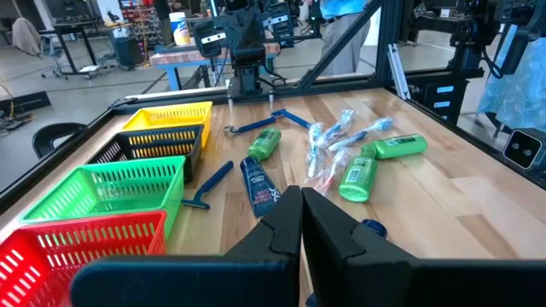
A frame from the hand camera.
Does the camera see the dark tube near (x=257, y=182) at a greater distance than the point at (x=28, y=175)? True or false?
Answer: False
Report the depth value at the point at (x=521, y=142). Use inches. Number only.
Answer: 14.4
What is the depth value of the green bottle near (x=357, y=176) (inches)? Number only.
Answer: 14.2
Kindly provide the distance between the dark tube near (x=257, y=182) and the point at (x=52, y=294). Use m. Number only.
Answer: 0.246
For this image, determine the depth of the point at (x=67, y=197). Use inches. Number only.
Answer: 13.6
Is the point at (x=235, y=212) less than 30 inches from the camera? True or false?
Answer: True
